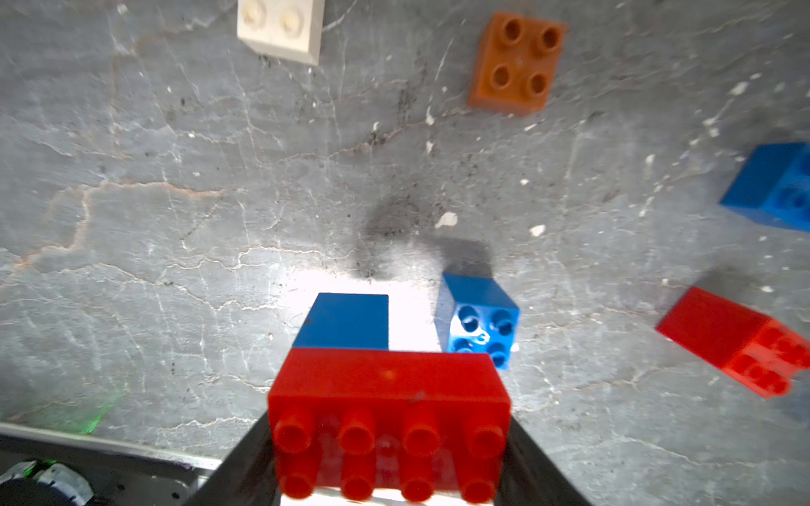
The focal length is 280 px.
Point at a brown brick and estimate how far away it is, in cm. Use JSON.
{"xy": [515, 66], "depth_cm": 12.4}
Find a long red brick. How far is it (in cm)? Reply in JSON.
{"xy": [389, 384], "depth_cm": 7.8}
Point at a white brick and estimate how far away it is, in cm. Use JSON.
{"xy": [281, 26], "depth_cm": 12.0}
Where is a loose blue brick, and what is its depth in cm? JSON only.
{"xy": [479, 321], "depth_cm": 13.1}
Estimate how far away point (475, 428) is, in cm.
7.2
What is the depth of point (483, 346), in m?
0.137
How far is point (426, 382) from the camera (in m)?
0.080
